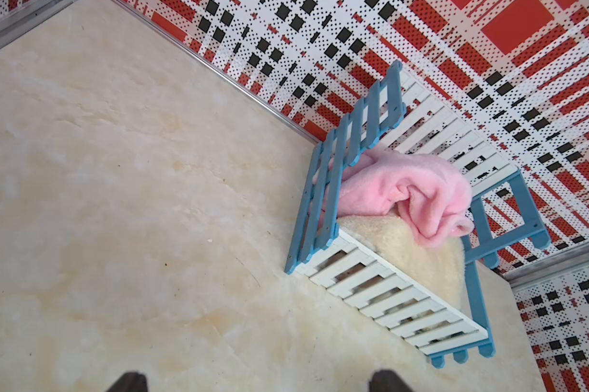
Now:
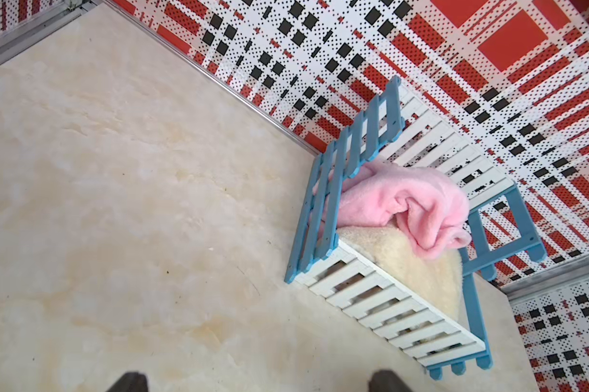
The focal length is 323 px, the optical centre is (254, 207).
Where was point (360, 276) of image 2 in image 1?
[361, 266]
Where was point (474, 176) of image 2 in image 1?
[477, 162]
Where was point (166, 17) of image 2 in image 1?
[160, 4]
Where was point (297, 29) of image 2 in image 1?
[295, 14]
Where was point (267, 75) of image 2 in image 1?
[265, 62]
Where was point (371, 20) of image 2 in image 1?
[371, 3]
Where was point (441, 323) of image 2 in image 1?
[443, 312]
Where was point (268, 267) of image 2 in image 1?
[268, 257]
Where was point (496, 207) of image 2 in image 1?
[499, 194]
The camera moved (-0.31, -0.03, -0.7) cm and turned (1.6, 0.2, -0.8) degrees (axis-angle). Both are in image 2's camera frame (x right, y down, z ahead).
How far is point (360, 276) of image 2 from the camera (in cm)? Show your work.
Match in image 1: (361, 266)
Lens distortion: small
Without the rotation = (361, 266) rotated by (-1.6, -0.2, 0.8) degrees = (359, 277)
Shift in x = 359 - 360 = -1 px, too small to triangulate
Depth ~ 45.3 cm
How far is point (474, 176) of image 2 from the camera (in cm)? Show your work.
Match in image 1: (477, 162)
Lens distortion: small
Without the rotation = (477, 162) rotated by (-1.6, -0.2, 0.8) degrees = (475, 174)
Shift in y = 174 - 176 = -2 px, too small to triangulate
Depth ~ 59.0 cm
